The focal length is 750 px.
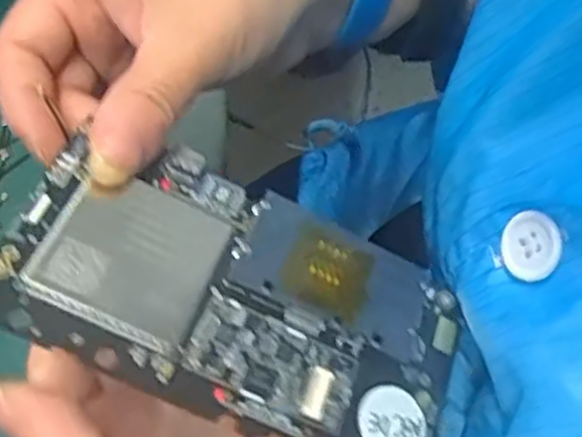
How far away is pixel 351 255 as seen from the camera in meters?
0.224

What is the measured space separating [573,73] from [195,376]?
13.6 centimetres

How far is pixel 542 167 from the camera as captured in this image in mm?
212

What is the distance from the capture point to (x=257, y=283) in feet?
0.690

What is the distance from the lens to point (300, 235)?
219mm

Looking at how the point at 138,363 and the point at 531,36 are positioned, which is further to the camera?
the point at 531,36

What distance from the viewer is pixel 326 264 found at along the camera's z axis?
220mm

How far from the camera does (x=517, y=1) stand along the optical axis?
229 mm

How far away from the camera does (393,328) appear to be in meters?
0.217

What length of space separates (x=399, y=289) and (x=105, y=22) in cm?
11.9

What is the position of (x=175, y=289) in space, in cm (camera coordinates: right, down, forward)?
(-3.0, 1.9, 20.2)

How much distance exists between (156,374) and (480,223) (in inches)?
4.10

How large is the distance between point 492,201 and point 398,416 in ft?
0.228

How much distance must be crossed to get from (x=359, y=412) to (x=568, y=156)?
3.66 inches

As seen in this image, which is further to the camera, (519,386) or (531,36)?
(531,36)

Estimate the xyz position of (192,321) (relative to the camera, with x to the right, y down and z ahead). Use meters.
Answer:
(-0.025, 0.027, 0.200)

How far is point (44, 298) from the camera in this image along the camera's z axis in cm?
19.0

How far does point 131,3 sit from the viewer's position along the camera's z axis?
8.78 inches

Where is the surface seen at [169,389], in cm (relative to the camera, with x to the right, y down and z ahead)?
(-3.0, 4.2, 19.1)

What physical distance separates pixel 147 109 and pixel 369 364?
94 millimetres
